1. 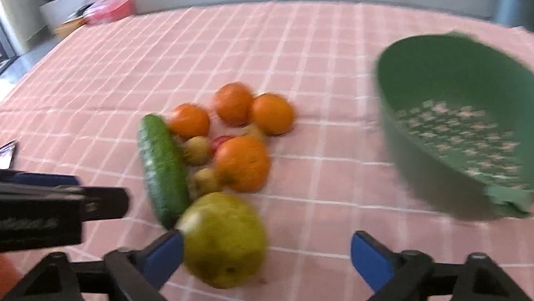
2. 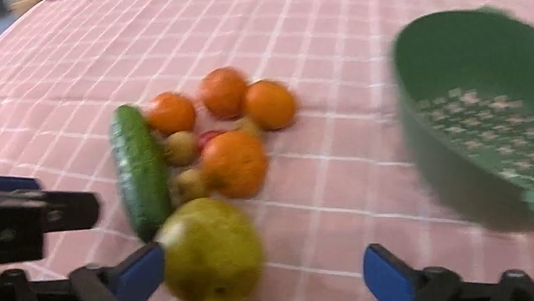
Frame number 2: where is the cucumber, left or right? left
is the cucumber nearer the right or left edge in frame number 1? left
